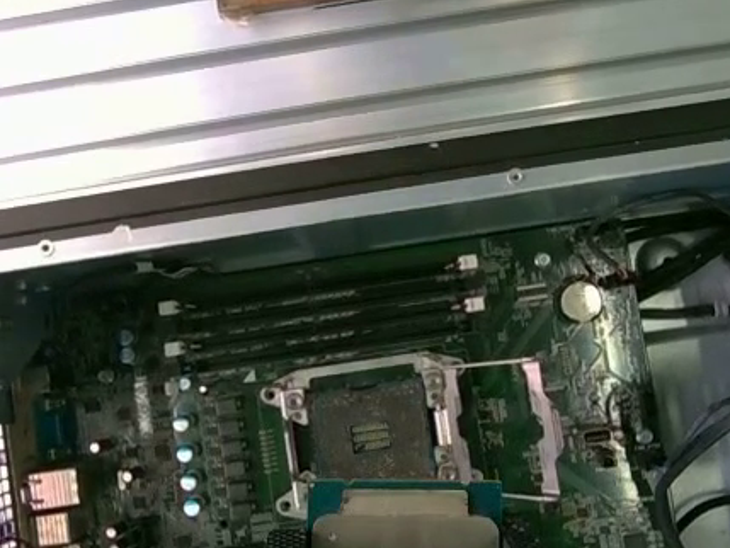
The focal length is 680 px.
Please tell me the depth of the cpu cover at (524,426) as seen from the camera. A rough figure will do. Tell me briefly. The cpu cover at (524,426) sits about 334 millimetres away.
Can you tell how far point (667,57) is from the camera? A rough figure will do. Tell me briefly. 367 millimetres from the camera.
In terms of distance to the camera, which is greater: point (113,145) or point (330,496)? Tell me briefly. Point (113,145) is further.
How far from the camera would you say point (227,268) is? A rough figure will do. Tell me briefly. 341 millimetres or so.
